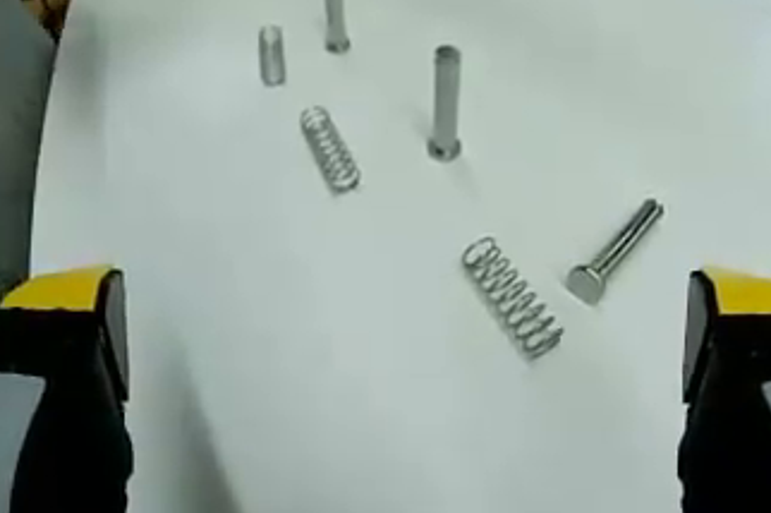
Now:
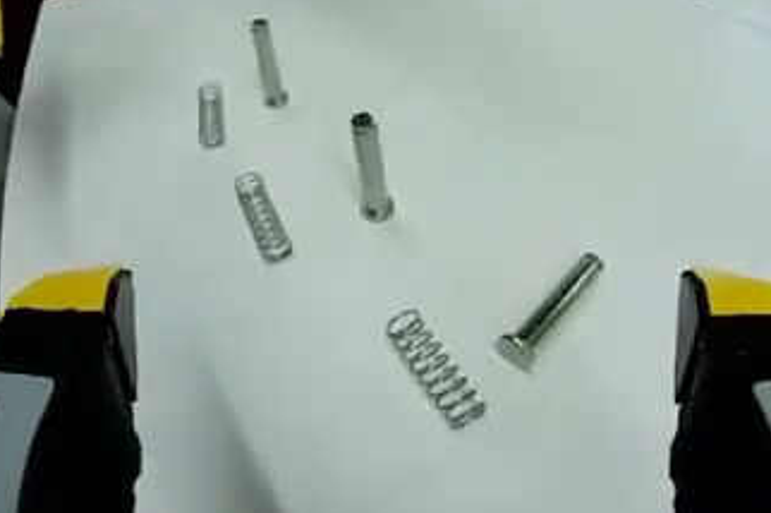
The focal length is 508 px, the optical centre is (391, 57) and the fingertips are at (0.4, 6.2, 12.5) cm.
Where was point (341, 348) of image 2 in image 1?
[411, 278]
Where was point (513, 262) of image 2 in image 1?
[577, 204]
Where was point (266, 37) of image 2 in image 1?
out of view
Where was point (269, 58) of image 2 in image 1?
[337, 3]
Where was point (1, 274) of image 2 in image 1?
[35, 203]
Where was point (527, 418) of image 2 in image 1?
[592, 355]
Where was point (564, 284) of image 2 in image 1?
[631, 224]
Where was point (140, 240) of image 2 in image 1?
[193, 174]
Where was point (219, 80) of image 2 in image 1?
[279, 24]
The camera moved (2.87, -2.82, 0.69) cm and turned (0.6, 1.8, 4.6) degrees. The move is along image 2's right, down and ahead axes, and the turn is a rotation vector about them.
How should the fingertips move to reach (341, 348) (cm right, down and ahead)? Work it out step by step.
Match in image 1: (411, 278)
Lens distortion: too large to triangulate
Estimated depth ~ 17.9 cm
Right of the camera ~ -2.0 cm
Down from the camera ~ 11.7 cm
Offset = (right, down, depth) - fingertips = (-2.0, 11.7, 17.9) - (0.4, 6.2, 12.5) = (-2.4, 5.5, 5.4) cm
Between the fingers? no
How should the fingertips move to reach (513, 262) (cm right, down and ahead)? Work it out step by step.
Match in image 1: (577, 204)
Lens distortion: too large to triangulate
Estimated depth ~ 20.8 cm
Right of the camera ~ 5.4 cm
Down from the camera ~ 9.1 cm
Offset = (right, down, depth) - fingertips = (5.4, 9.1, 20.8) - (0.4, 6.2, 12.5) = (5.0, 2.9, 8.3) cm
Between the fingers? no
